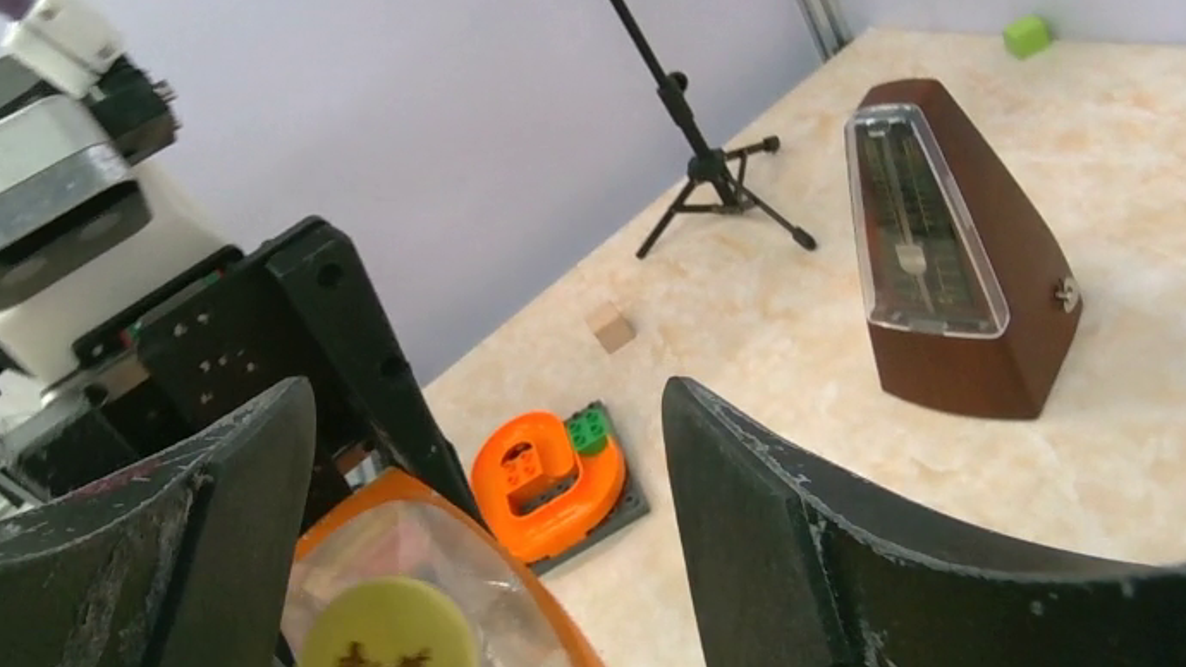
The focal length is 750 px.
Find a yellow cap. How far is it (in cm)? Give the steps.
Location: (389, 647)
Edge pixels: (308, 636), (475, 636)
Size in pixels = 475 - 308 = 167 px
Physical size ≈ 2.8 cm
Depth = focal length * physical size / size in pixels = 750 * 2.8 / 167 = 12.6 cm
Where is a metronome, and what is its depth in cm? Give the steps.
Location: (972, 294)
Edge pixels: (860, 264), (1054, 237)
Size in pixels = sqrt((1054 - 860)^2 + (264 - 237)^2) = 196 px
Physical size ≈ 11.0 cm
Depth = focal length * physical size / size in pixels = 750 * 11.0 / 196 = 42.1 cm
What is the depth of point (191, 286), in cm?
19.4
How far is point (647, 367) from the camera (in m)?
0.65
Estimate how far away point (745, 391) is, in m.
0.57
